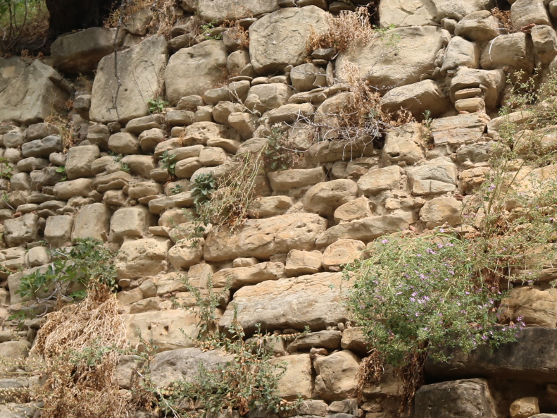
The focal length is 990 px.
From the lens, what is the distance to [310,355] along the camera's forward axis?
16.3 ft

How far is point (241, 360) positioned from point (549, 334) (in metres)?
1.62

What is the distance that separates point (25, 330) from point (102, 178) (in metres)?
1.01

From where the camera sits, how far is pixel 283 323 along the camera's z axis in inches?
201

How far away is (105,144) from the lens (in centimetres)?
642

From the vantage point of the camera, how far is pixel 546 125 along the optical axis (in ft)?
16.0

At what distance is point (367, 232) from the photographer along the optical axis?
5.19 metres

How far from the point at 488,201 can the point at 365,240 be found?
0.75 meters

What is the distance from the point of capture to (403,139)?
5.28 m

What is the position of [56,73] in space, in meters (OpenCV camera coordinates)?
(-1.47, -0.91, 6.89)

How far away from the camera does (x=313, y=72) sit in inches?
226

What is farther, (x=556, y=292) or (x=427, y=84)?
(x=427, y=84)

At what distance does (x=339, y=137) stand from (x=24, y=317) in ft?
7.21

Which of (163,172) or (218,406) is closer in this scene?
(218,406)

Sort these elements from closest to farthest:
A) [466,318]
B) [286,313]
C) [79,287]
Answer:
[466,318] < [286,313] < [79,287]

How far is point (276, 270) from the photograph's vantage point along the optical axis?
538 cm

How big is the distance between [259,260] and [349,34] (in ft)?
4.61

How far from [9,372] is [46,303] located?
17.5 inches

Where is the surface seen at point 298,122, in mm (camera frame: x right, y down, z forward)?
(117, -495, 5676)

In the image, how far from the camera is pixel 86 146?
6.42m

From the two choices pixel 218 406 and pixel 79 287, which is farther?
pixel 79 287

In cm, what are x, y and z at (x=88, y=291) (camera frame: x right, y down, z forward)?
(-109, 48, 592)

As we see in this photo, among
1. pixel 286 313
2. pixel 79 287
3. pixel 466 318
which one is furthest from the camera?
pixel 79 287
